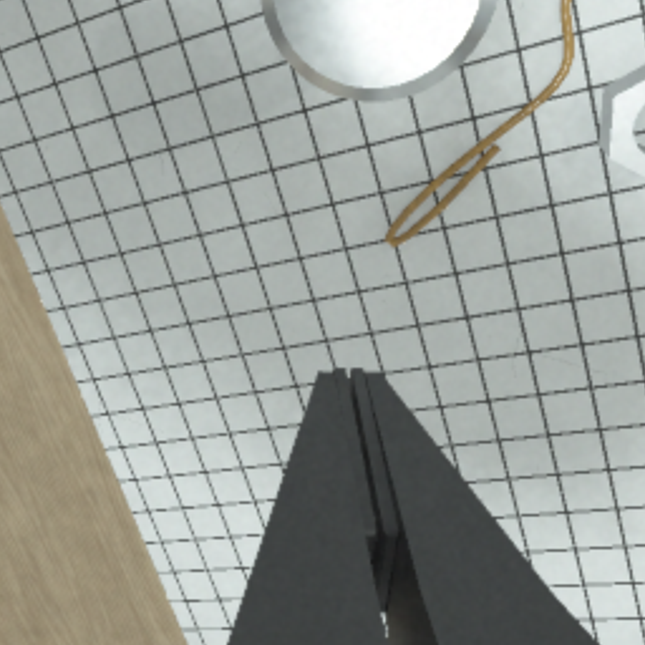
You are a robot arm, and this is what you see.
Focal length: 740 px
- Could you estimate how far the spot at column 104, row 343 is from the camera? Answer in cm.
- 37.5 cm
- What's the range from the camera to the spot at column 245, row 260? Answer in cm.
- 34.2 cm
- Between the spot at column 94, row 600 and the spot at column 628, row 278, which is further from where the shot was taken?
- the spot at column 94, row 600
